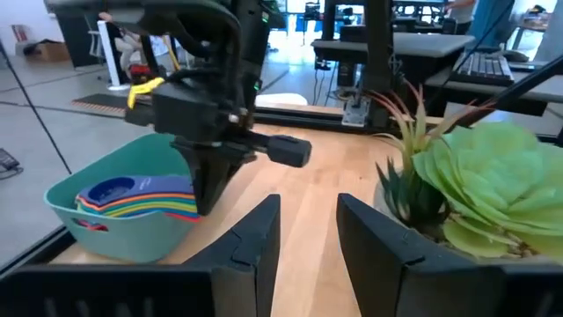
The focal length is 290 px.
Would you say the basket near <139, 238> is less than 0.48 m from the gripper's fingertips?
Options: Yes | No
Yes
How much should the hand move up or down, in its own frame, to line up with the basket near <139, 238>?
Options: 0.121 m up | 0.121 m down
0.121 m down
